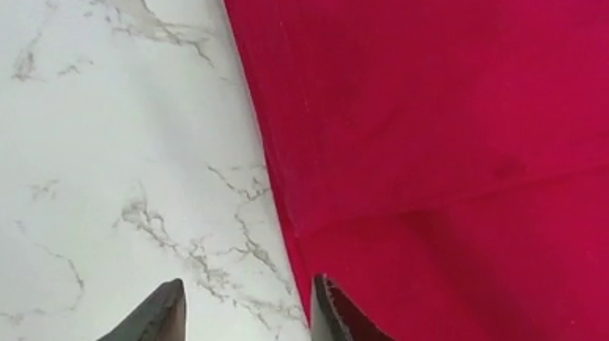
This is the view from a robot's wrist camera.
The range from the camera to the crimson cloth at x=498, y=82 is 9 in.
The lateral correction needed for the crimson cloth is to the right.
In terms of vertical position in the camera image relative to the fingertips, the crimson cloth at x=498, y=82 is further up.
